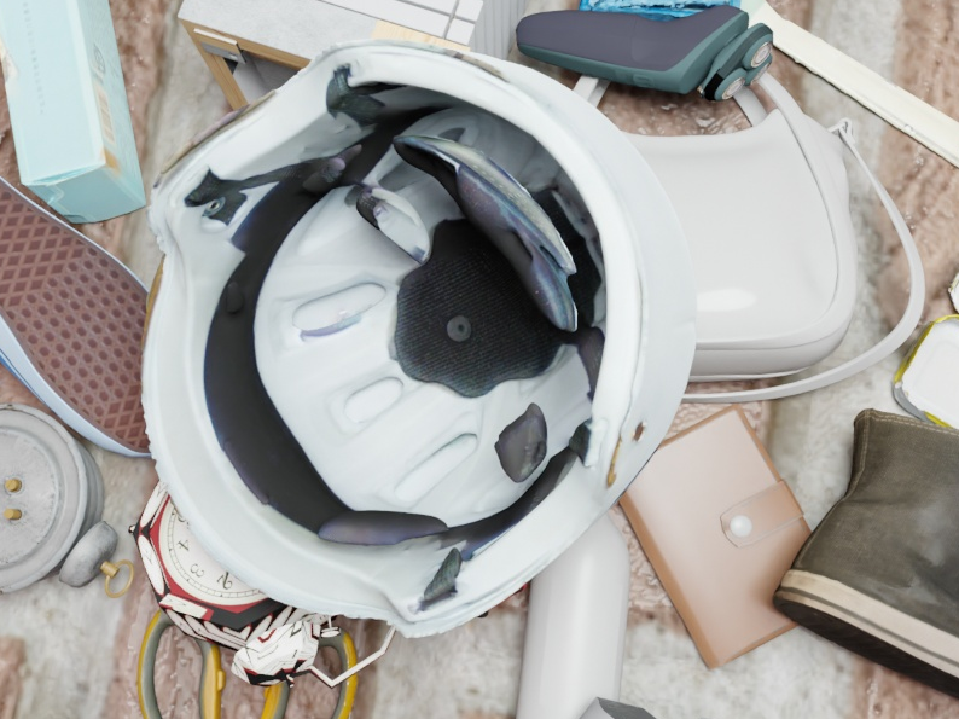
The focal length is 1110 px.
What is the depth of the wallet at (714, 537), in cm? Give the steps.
Endpoints: (672, 436), (780, 634)
Physical size ≈ 12.4 cm
Apparent size = √((780 - 672)² + (634 - 436)²) = 226 px
Depth = focal length · physical size / apparent size = 1110 · 12.4 / 226 = 60.9 cm
